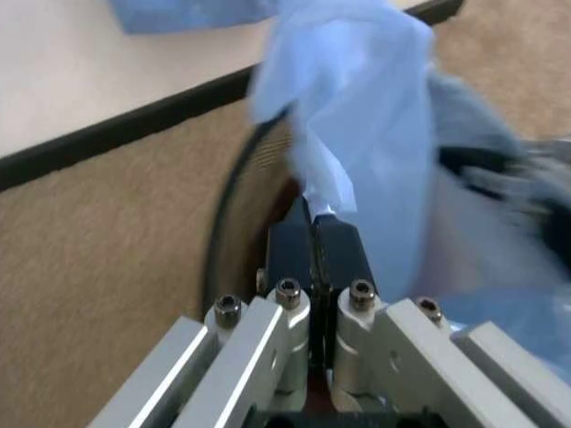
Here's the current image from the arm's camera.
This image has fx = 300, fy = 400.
pixel (271,368) depth estimate ... 7.7 cm
point-to-point distance pixel (223,92)–pixel (107,131) ... 19.3 cm
lens-to-pixel (223,92) distance ... 51.9 cm
depth to pixel (30,18) ... 32.1 cm
depth offset pixel (485,72) relative to pixel (74,229) ... 17.1 cm
pixel (430,337) depth (from camera) ... 6.9 cm
